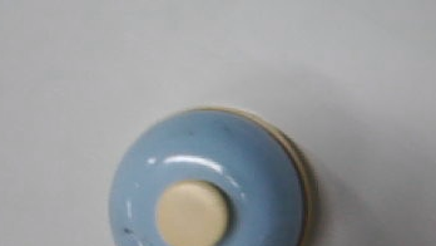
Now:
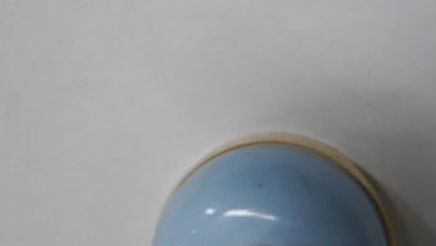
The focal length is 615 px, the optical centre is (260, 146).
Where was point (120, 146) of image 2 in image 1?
[87, 119]
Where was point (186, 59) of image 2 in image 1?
[142, 47]
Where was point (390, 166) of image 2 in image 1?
[309, 132]
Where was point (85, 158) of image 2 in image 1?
[58, 130]
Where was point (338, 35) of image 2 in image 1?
[265, 27]
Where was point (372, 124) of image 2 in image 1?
[294, 99]
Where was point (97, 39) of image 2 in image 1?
[69, 32]
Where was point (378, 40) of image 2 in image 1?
[297, 31]
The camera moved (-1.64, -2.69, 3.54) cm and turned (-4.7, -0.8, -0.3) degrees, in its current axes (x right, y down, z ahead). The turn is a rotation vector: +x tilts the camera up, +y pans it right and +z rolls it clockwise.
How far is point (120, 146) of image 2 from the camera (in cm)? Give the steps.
In image 1: (87, 119)
Lens distortion: small
With the camera's turn undone = (87, 119) rotated by (4.7, 0.8, 0.3) degrees = (95, 67)
Parallax in y = 67 - 146 = -79 px
Pixels from centre = 67 - 146 = -79 px
Depth = (focal length * move down - pixels from centre * move ahead) / parallax = (615 * (-2.69) - (-79) * 3.54) / (-79) = (-1654.35 - (-279.66)) / (-79) = -1374.69 / (-79) = 17.4 cm
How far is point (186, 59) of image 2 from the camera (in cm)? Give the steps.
In image 1: (142, 47)
Lens distortion: small
With the camera's turn undone = (142, 47) rotated by (4.7, 0.8, 0.3) degrees = (150, -6)
Parallax in y = -6 - 59 = -65 px
Pixels from centre = -6 - 146 = -152 px
Depth = (focal length * move down - pixels from centre * move ahead) / parallax = (615 * (-2.69) - (-152) * 3.54) / (-65) = (-1654.35 - (-538.08)) / (-65) = -1116.27 / (-65) = 17.2 cm
